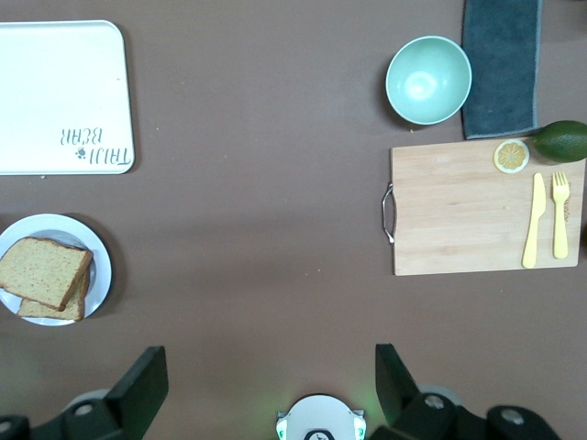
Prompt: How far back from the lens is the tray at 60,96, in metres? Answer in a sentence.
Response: In camera coordinates, the tray at 60,96 has a depth of 0.646 metres.

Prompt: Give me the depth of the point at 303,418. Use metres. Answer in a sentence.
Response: The point at 303,418 appears at a camera distance of 0.700 metres.

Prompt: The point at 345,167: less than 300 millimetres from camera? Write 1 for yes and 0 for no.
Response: 0

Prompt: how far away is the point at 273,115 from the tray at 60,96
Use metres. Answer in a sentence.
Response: A straight line from the tray at 60,96 to the point at 273,115 would be 0.397 metres long.

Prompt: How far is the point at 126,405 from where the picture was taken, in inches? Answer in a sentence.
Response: From the lens, the point at 126,405 is about 4.5 inches away.

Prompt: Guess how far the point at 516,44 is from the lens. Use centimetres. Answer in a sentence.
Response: The point at 516,44 is at a depth of 58.3 centimetres.

